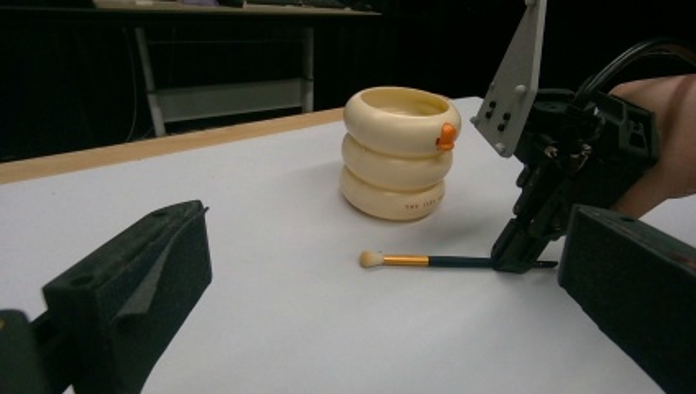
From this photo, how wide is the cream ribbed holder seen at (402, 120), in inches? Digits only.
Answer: 3.8
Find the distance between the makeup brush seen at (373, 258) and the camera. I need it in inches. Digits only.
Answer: 10.8
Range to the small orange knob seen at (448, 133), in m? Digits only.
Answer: 0.281
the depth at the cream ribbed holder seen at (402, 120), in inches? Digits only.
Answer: 10.9
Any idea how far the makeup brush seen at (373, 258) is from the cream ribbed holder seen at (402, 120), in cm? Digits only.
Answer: 10.9
